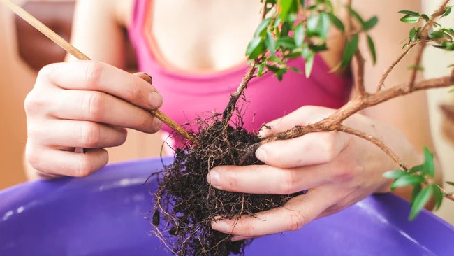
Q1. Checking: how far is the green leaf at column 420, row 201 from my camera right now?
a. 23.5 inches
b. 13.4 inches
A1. b

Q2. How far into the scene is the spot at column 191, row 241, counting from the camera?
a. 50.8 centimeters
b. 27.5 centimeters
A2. a

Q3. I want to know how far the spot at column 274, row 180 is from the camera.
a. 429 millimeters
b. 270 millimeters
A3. a

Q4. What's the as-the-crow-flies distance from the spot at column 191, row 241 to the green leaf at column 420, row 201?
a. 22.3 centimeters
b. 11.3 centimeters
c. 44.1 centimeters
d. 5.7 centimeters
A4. a

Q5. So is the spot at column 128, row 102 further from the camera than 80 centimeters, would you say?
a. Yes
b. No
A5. b

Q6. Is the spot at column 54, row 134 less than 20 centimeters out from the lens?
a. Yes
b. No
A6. b

